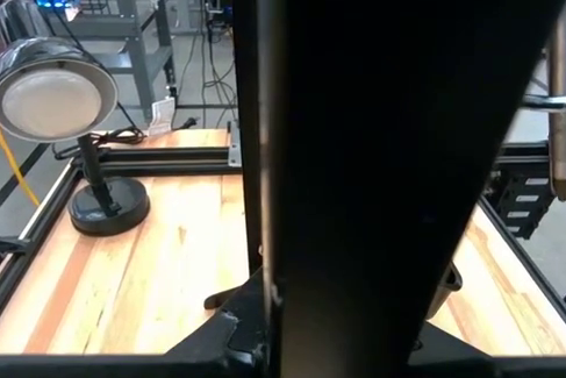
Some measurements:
With respect to the fingers, the desk lamp at pixel (x=51, y=85) is located on the left.
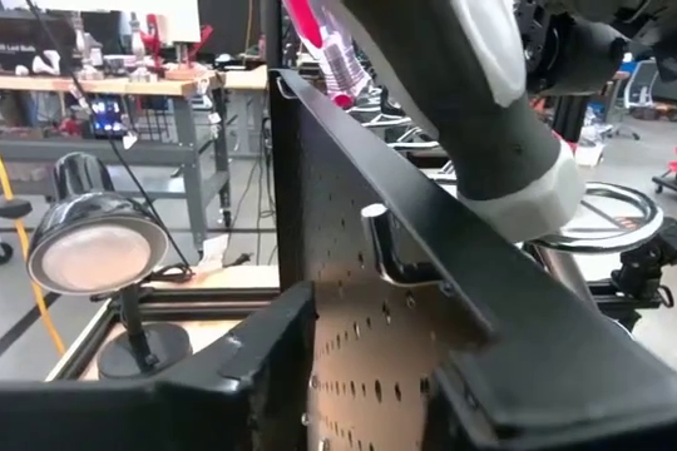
With respect to the fingers, the desk lamp at pixel (x=98, y=243) is located on the left.
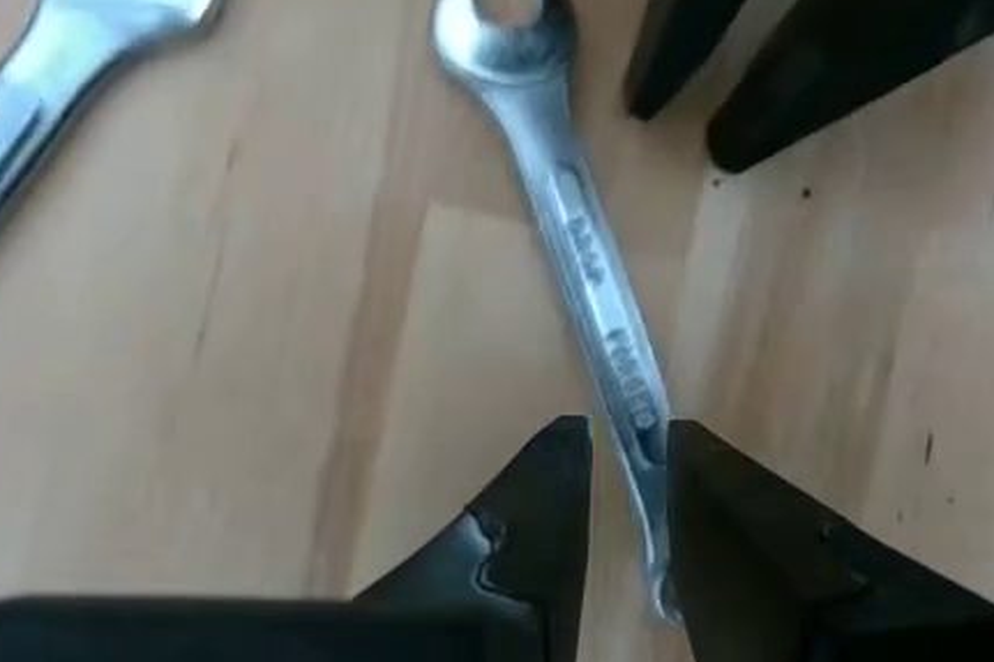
With respect to the fingers, the wrench at pixel (x=123, y=1) is located on the left.
